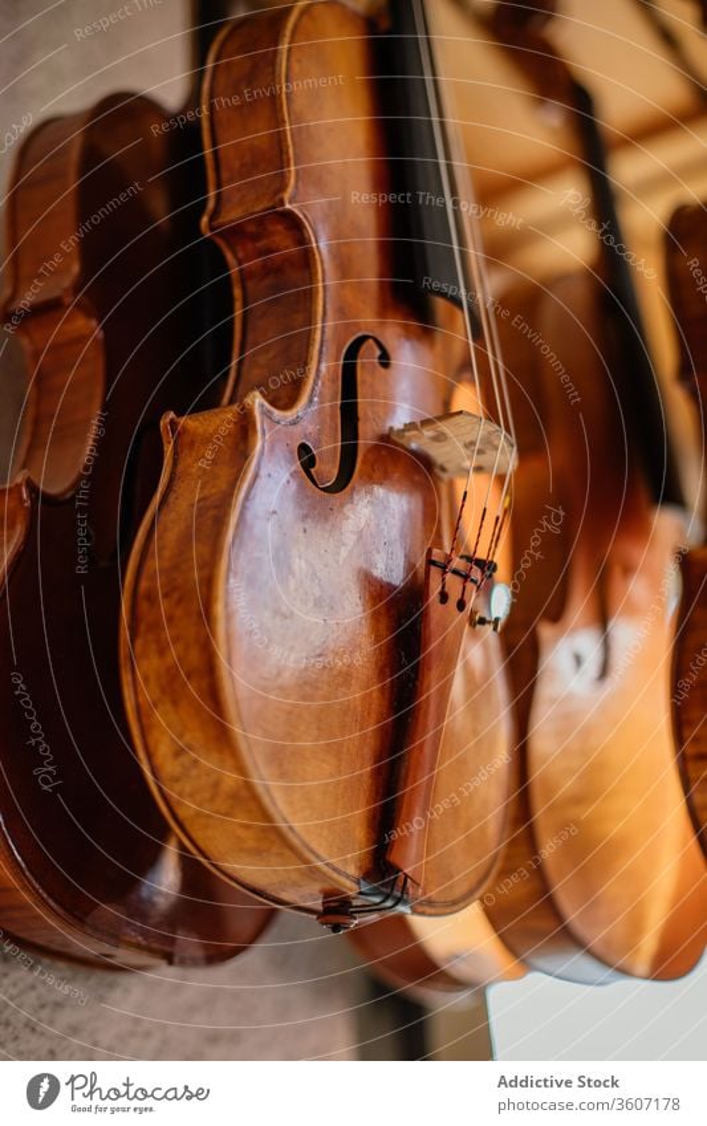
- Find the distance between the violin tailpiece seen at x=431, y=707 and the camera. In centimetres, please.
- 50.6cm
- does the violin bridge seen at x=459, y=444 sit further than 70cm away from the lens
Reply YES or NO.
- NO
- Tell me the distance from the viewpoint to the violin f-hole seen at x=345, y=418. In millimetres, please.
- 508mm
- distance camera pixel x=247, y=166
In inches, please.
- 20.9in
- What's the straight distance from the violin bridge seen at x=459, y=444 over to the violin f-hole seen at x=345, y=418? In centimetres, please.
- 4.5cm
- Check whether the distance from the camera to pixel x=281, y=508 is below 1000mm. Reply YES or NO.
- YES
